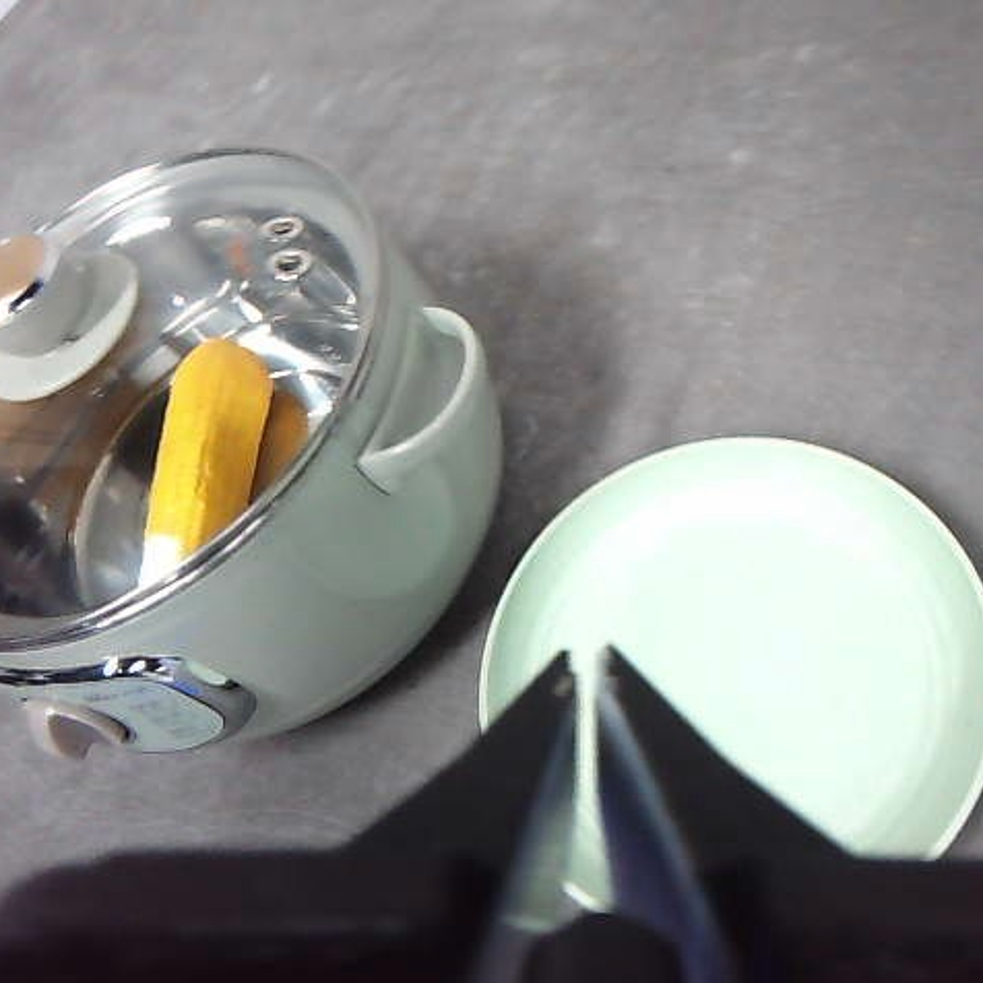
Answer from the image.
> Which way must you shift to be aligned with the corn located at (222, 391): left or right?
left
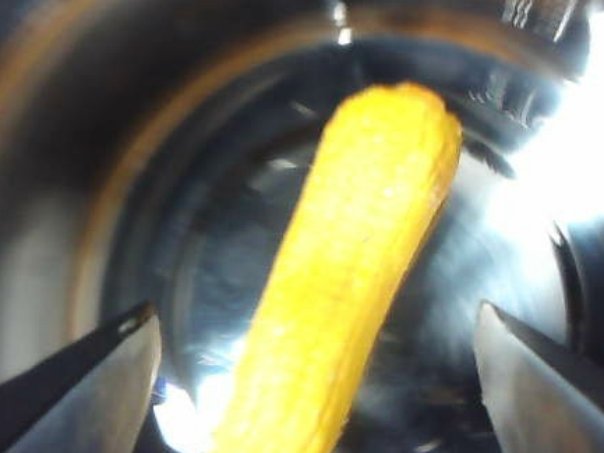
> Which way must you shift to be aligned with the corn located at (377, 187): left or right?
right
